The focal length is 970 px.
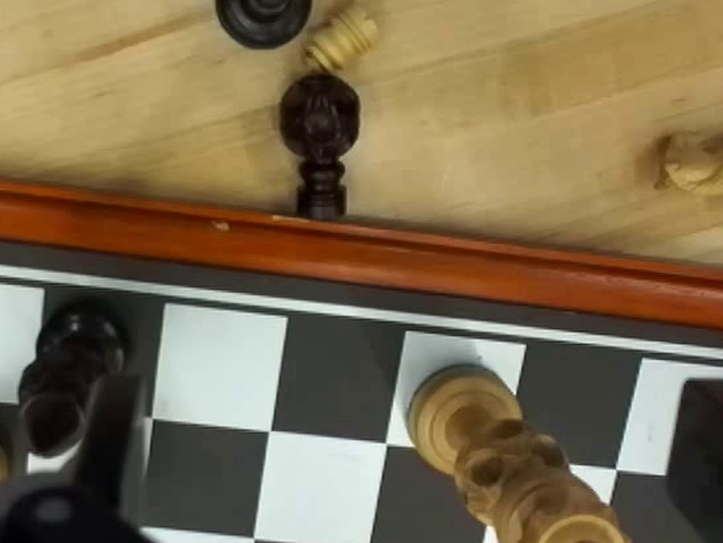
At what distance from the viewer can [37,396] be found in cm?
23.5

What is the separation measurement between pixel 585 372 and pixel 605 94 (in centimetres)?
9.2

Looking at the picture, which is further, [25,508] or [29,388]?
[29,388]

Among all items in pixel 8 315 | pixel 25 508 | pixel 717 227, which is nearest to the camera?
pixel 25 508

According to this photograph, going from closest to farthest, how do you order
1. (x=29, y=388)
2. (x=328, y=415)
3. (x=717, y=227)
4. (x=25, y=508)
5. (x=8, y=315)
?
(x=25, y=508) → (x=29, y=388) → (x=8, y=315) → (x=328, y=415) → (x=717, y=227)

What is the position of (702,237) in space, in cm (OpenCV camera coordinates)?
(11.4, -1.1, 34.8)

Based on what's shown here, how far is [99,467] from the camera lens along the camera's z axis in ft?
0.396

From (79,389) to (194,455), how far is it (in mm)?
81

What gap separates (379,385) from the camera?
1.059ft

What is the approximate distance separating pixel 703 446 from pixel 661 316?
7.26 inches

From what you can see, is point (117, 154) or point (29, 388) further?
point (117, 154)

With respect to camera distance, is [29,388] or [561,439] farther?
[561,439]

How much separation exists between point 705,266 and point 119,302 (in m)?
0.195

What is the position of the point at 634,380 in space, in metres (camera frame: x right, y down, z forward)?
(0.089, 0.036, 0.334)

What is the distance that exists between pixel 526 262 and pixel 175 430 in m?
0.128

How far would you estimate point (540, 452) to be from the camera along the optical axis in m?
0.266

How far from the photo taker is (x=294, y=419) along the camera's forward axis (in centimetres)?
32.1

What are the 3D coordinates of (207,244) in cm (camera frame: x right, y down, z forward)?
(-5.0, -0.9, 31.1)

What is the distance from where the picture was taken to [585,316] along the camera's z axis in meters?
0.330

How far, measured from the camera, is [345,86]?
0.305 metres

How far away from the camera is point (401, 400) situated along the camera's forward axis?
32.5 centimetres

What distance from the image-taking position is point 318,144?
306 mm

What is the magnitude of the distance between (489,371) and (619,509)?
0.069 meters
